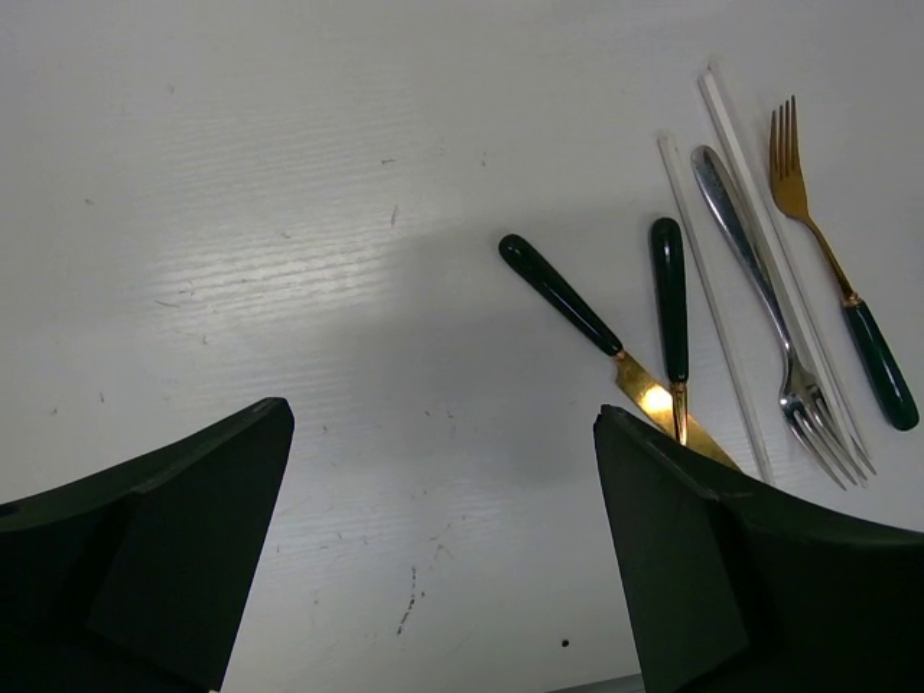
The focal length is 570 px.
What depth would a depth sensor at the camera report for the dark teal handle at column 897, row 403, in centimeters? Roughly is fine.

30cm

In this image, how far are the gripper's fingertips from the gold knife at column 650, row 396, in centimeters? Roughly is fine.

18cm

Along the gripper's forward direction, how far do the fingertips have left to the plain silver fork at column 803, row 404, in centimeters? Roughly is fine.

9cm

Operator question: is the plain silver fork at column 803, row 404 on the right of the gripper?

yes

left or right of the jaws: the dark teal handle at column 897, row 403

right

